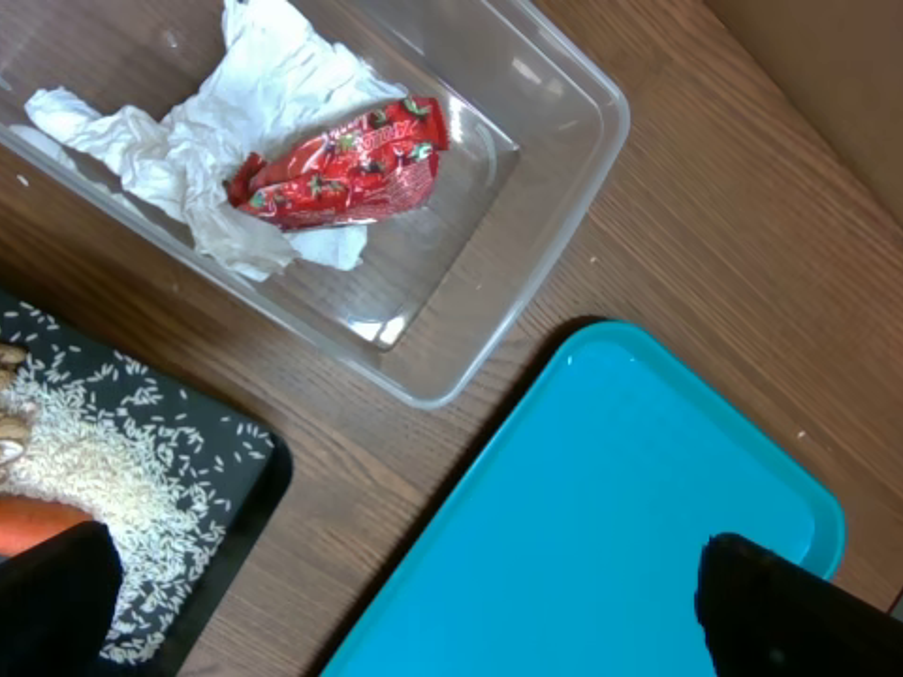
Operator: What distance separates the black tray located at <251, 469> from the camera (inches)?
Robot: 14.5 inches
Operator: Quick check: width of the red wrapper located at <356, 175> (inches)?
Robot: 1.9 inches
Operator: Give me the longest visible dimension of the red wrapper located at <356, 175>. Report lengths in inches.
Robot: 4.4 inches
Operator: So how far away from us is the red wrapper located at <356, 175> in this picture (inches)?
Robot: 12.1 inches
